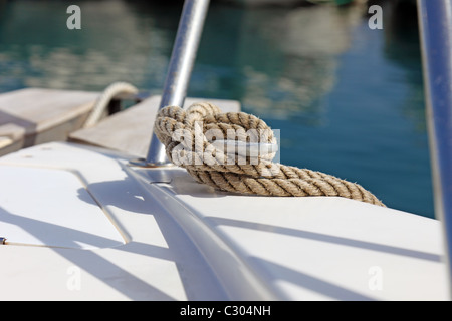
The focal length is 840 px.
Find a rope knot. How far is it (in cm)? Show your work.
Location: (240, 154)
Endpoints: (156, 122), (383, 205)
Apparent span = sqrt((383 - 156)^2 + (205 - 122)^2) = 242 px
Physical span ≈ 30.0 cm
Depth = focal length * physical span / apparent span = 840 * 30.0 / 242 = 104.1 cm
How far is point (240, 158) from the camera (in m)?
1.031
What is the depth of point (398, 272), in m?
0.826
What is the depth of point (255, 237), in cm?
88.5
